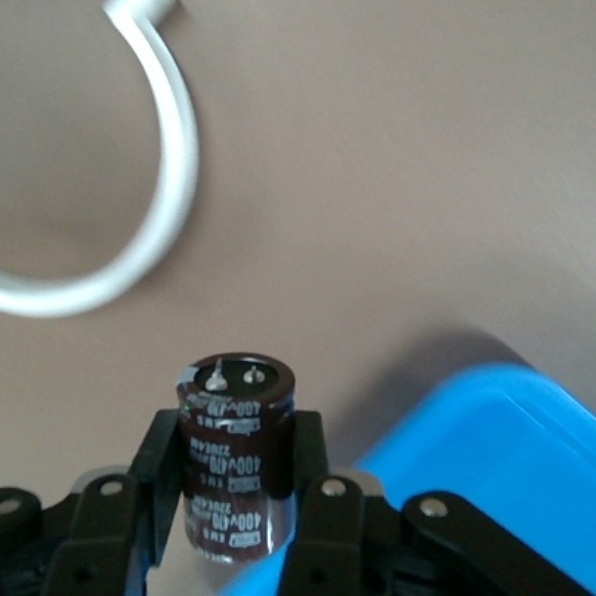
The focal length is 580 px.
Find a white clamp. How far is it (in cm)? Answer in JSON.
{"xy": [179, 160], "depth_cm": 25.5}
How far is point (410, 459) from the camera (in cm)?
26.1
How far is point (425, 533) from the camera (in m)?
0.103
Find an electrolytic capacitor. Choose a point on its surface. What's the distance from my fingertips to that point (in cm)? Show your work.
Where the fingertips would meet: pixel (236, 464), depth ≈ 16.4 cm
Electrolytic capacitor: pixel (235, 456), depth ≈ 13.8 cm
Ahead = object depth - fingertip depth = 13.8 - 16.4 = -2.6 cm
Right of the fingertips ≈ 0.1 cm
Down from the fingertips ≈ -1.2 cm
Distance = √(ahead² + right² + down²) = √((-2.6)² + 0.1² + (-1.2)²) = 2.9 cm
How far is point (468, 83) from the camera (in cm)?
25.5
